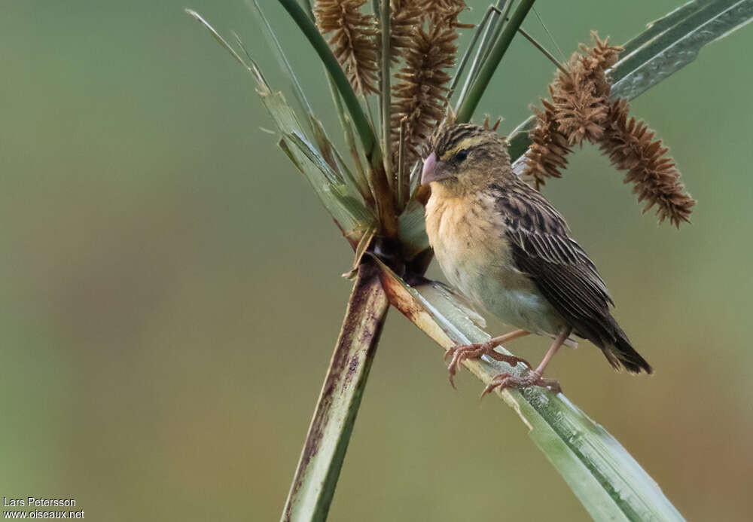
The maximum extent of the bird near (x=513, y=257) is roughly 4.7 inches.
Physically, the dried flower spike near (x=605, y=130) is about 2.5 inches in length.
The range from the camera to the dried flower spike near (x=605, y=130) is 17.2 inches.
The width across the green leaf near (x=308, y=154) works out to 0.5 inches.
